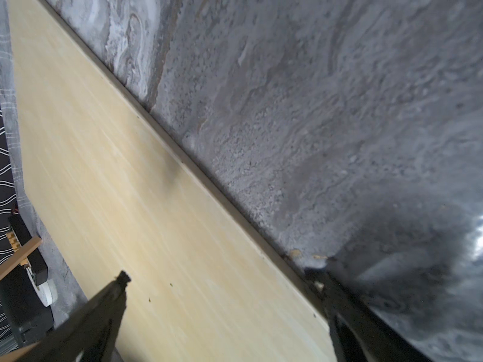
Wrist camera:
Measured left/right from the fingertips, the pale wooden board at (132, 211) sits 2.9 inches left.
The fingertips would come level with the pale wooden board at (132, 211) after a forward move of 2.7 inches.
